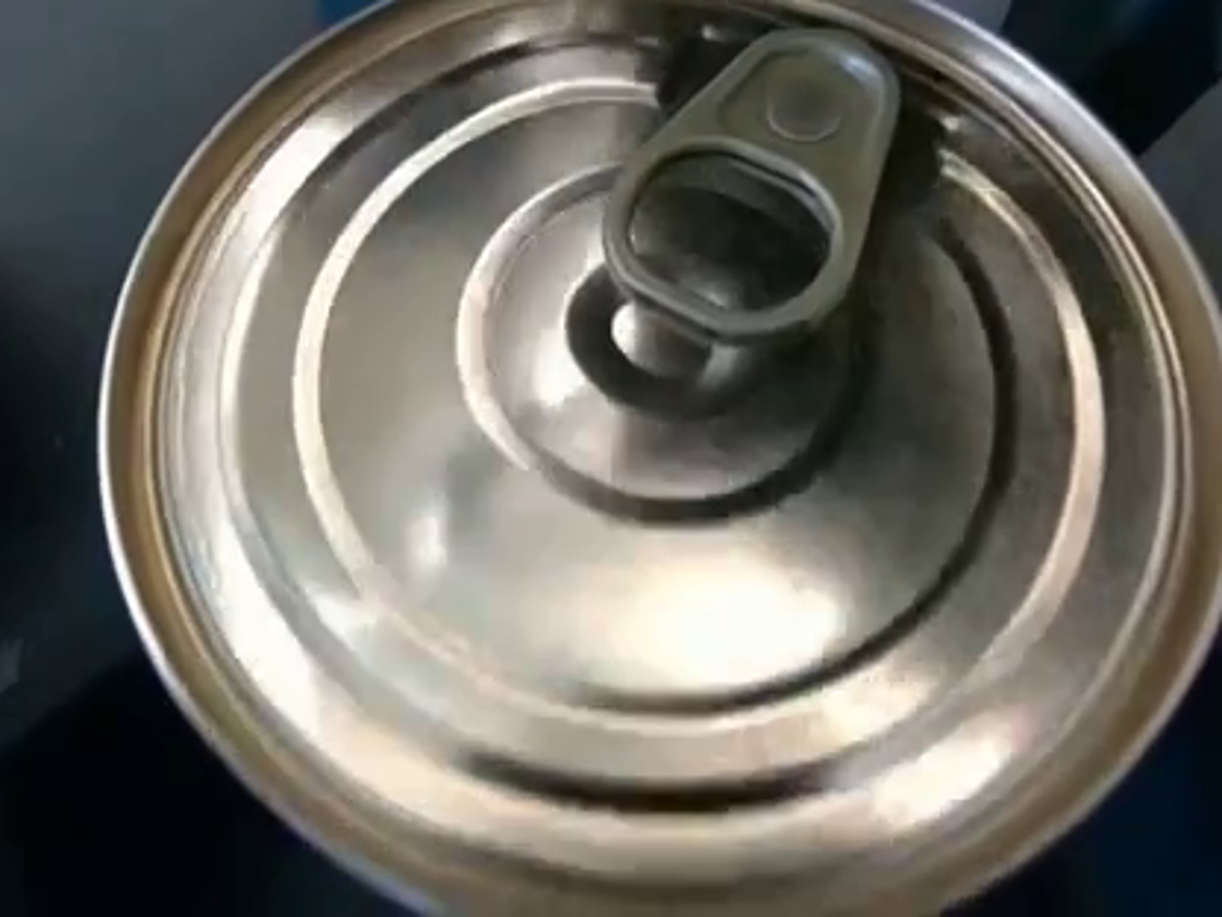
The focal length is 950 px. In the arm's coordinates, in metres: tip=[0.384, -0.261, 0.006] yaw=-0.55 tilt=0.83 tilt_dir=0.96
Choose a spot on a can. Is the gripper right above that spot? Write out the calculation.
Can: at (674, 418)
Spot straight below the gripper: (636, 563)
Offset right in the picture ~ -0.002 m
Offset up in the picture ~ 0.001 m
Picture right, in the arm's axes = (cos(yaw), sin(yaw)) = (cos(-0.55), sin(-0.55)) = (0.853, -0.523)
Picture up, in the arm's axes = (-sin(yaw), cos(yaw)) = (0.523, 0.853)
Move = offset right * picture right + offset up * picture up = -0.002 * (0.853, -0.523) + 0.001 * (0.523, 0.853) = (-0.001, 0.002) m
Target = tip + move = (0.384, -0.261) + (-0.001, 0.002) = (0.383, -0.259) m
Length of the move = sqrt((-0.001)**2 + 0.002**2) = 0.002 m
Lined up (within 0.02 m)? 0.002 < 0.02, so yes
